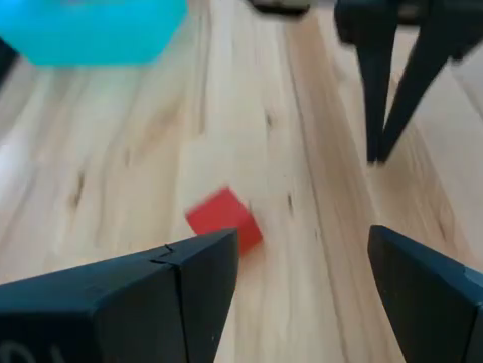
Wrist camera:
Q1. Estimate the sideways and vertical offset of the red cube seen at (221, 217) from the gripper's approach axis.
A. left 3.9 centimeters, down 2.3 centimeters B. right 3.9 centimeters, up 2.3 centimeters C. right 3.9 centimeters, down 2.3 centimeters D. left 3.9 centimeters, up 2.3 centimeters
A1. A

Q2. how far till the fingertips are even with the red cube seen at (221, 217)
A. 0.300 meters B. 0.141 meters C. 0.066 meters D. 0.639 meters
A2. C

